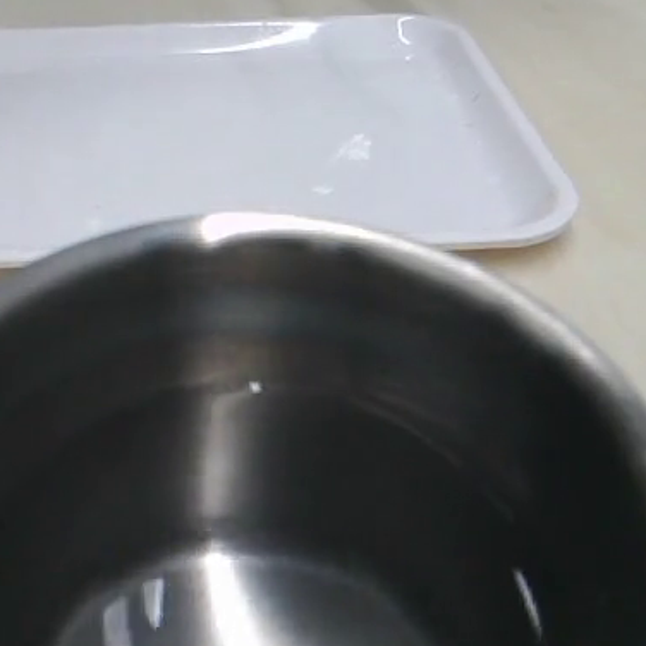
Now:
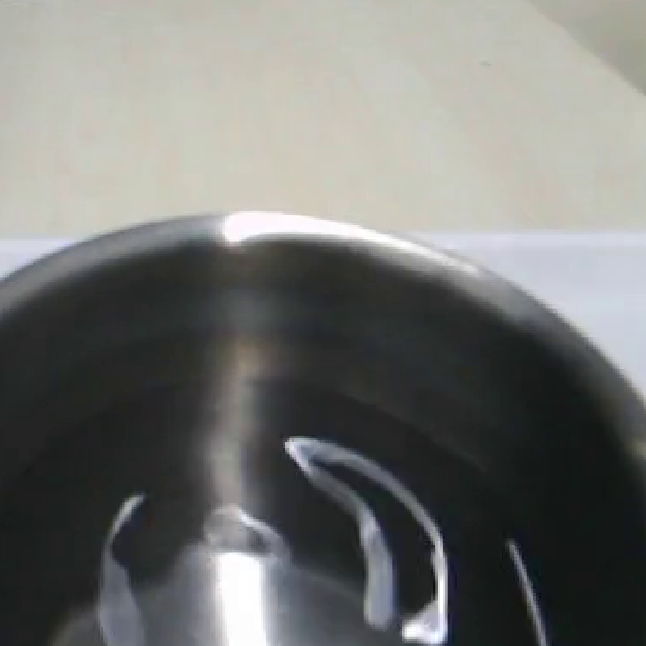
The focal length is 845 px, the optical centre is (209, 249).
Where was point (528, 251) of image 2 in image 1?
[283, 29]
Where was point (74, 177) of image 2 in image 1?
[44, 16]
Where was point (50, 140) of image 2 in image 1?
[26, 0]
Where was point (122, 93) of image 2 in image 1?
out of view
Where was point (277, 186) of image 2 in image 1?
[161, 17]
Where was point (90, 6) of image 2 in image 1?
out of view
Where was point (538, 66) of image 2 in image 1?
out of view
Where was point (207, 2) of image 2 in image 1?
out of view
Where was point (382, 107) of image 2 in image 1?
out of view
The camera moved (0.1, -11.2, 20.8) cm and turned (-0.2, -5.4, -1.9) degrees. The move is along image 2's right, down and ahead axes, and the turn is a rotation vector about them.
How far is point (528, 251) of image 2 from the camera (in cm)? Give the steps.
In image 1: (283, 29)
Lens distortion: small
Corrected for the turn = (283, 29) rotated by (0.2, 5.4, 1.9) degrees = (372, 27)
Disparity in y = 27 - 251 = -224 px
Pixels from centre = 27 - 249 = -222 px
Depth = (focal length × move down - pixels from centre × move ahead) / disparity = (845 × (-11.2) - (-222) × 20.8) / (-224) = (-9464 - (-4617.6)) / (-224) = -4846.4 / (-224) = 21.6 cm
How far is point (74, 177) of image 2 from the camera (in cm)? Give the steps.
In image 1: (44, 16)
Lens distortion: small
Corrected for the turn = (44, 16) rotated by (0.2, 5.4, 1.9) degrees = (133, 12)
Disparity in y = 12 - 177 = -165 px
Pixels from centre = 12 - 249 = -237 px
Depth = (focal length × move down - pixels from centre × move ahead) / disparity = (845 × (-11.2) - (-237) × 20.8) / (-165) = (-9464 - (-4929.6)) / (-165) = -4534.4 / (-165) = 27.5 cm
